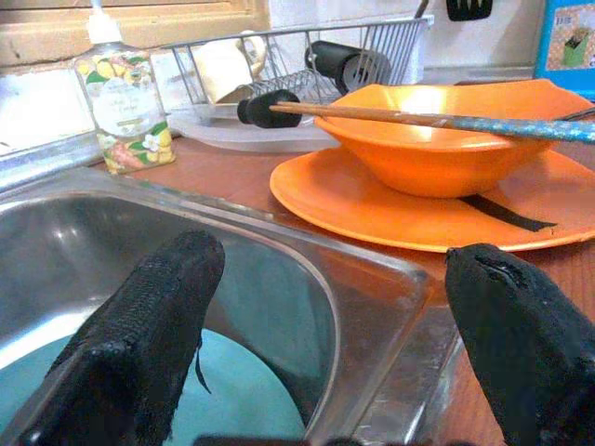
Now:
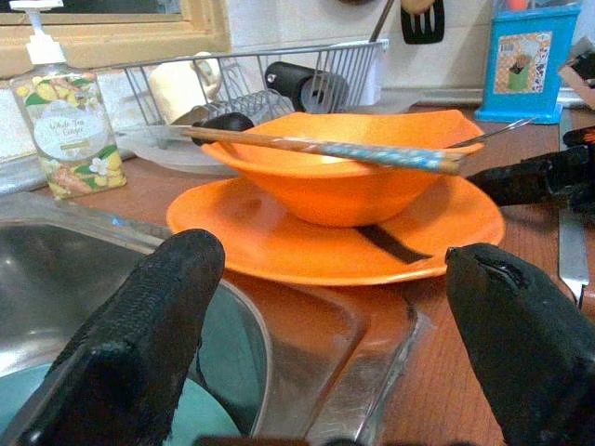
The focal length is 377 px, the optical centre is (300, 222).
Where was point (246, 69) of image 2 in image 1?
[285, 49]
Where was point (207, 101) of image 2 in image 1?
[253, 80]
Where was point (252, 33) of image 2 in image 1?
[291, 13]
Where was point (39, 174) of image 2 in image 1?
[96, 150]
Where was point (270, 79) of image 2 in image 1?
[310, 59]
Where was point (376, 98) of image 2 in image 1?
[418, 77]
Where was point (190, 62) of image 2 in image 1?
[237, 40]
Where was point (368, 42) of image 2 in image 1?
[413, 18]
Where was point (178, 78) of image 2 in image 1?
[223, 57]
